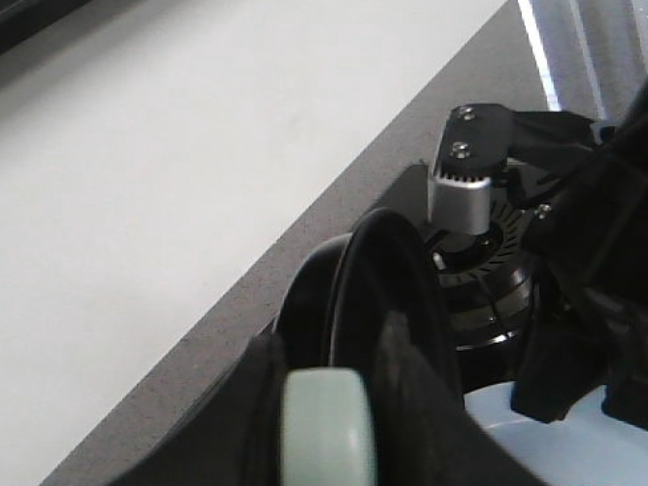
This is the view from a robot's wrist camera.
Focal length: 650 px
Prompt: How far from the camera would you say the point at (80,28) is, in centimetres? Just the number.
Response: 55.7

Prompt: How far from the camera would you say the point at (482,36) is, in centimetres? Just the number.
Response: 94.6

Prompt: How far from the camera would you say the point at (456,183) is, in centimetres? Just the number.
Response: 24.6

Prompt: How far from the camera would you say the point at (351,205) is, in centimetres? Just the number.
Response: 74.0

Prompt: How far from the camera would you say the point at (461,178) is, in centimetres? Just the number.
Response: 24.8

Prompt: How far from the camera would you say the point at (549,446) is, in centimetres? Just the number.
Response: 33.1

